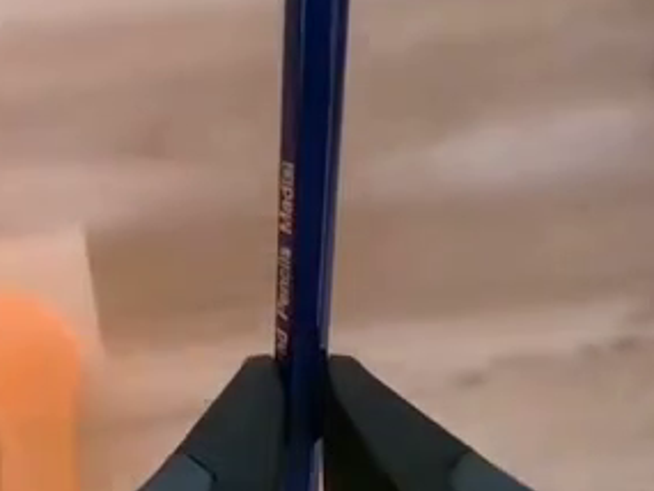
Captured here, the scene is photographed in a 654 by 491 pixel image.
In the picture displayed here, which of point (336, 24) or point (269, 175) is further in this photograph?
point (269, 175)

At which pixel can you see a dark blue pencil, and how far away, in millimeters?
(308, 193), 98 millimeters

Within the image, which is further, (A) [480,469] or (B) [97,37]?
(B) [97,37]

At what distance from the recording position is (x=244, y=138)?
18.8 centimetres

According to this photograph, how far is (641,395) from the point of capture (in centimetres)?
20.2

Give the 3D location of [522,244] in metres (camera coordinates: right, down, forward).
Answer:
(0.048, 0.000, 0.195)

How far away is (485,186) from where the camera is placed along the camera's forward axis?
0.631 feet

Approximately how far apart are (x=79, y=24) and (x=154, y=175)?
0.042 metres

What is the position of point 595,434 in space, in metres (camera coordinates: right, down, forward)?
(0.070, 0.050, 0.203)

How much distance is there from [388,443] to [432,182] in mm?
121

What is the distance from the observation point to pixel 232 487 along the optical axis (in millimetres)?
66

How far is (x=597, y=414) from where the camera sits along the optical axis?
0.665ft

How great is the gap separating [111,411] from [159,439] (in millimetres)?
15

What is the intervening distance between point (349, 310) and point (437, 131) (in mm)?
50

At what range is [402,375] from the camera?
0.199m

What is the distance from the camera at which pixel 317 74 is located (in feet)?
0.308

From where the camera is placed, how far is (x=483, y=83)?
0.618 feet
